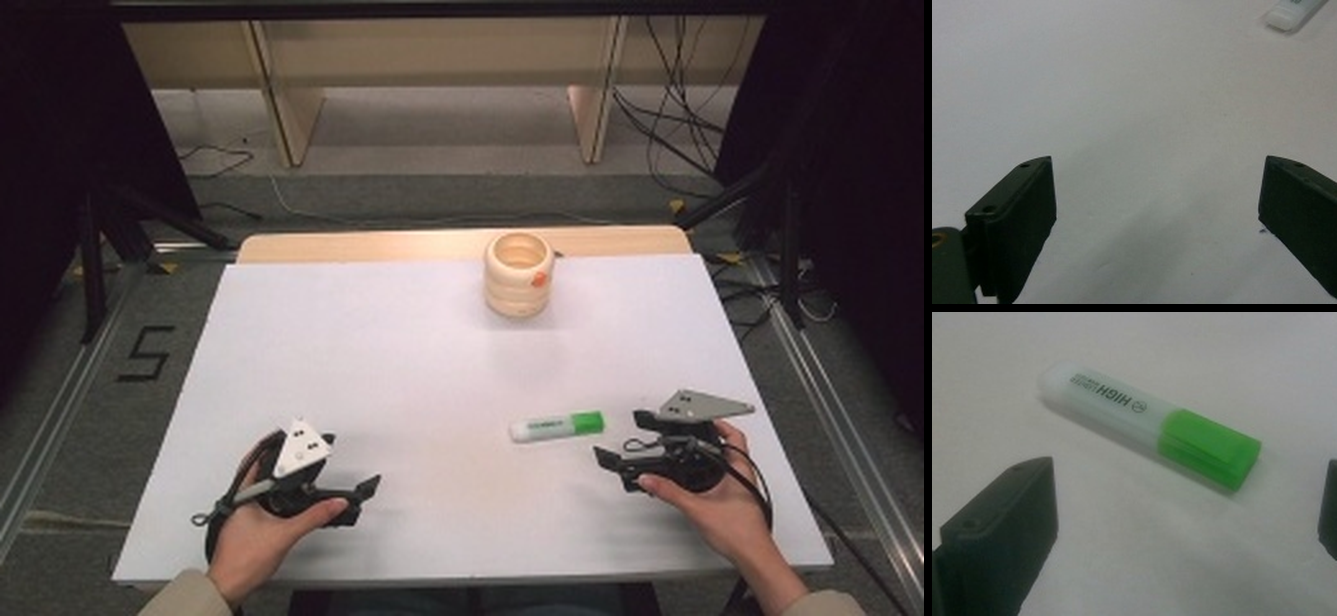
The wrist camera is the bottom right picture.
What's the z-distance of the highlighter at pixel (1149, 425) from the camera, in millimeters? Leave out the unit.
167
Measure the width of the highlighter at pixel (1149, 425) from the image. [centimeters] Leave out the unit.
2.3
